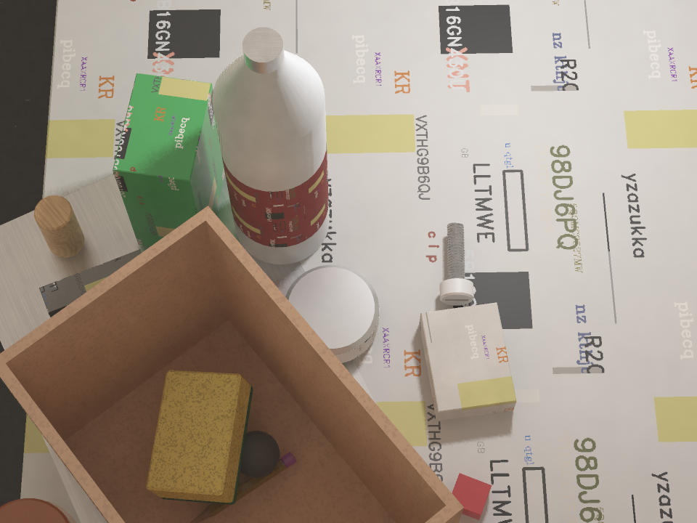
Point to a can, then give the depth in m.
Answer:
(337,308), 1.251 m

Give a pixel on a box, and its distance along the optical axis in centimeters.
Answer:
[467,362], 124.0 centimeters

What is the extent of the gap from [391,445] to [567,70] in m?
0.52

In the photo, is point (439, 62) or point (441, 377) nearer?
point (441, 377)

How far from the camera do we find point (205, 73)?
1.39 metres

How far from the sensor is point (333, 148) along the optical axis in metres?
1.35

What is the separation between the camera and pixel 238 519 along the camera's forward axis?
1.21 meters

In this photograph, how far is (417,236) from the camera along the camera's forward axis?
1318 mm

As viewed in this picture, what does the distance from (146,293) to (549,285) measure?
0.39m

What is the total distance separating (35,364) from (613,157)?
23.17 inches

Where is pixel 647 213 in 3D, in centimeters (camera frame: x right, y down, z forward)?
(28.0, -4.4, 132.6)

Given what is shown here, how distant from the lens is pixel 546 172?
1.34 meters

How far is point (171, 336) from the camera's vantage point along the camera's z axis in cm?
121.9

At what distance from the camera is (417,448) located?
1.24m

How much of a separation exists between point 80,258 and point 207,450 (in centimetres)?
25.3

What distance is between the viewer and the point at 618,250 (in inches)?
51.65

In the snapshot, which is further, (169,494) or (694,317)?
(694,317)

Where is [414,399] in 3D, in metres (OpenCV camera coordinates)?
(0.058, 0.122, 1.257)

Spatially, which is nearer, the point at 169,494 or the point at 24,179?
the point at 169,494
